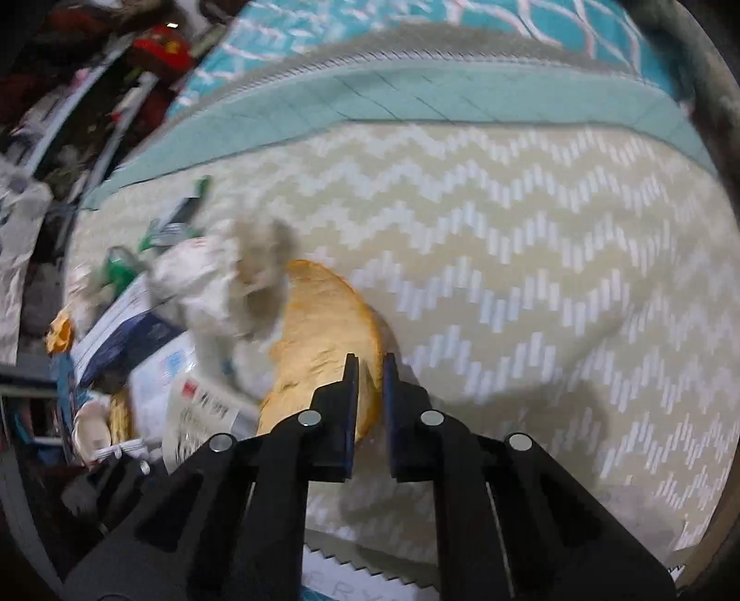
Operator: How far back from the lens is the point at 252,401? A rough figure will do.
Robot: 145 mm
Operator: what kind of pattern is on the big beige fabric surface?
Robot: pale zigzag lines made of short dashes
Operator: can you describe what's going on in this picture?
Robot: a black two-fingered gripper is reaching over a fabric surface toward a curved, yellowish-orange piece of something. there's a cluttered pile of crumpled white stuff, packets and other small items on the left. shelves with more clutter are off to the upper left, and a bright teal patterned cloth runs along the top.
Operator: How far does the camera sit from the point at 226,453? A rough figure will do.
Robot: 60 mm
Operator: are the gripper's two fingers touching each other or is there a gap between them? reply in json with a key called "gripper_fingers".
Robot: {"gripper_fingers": "gap between them"}
Operator: From this vantage point, how far off is the bed at pixel 531,258? A rough figure will do.
Robot: 126 mm
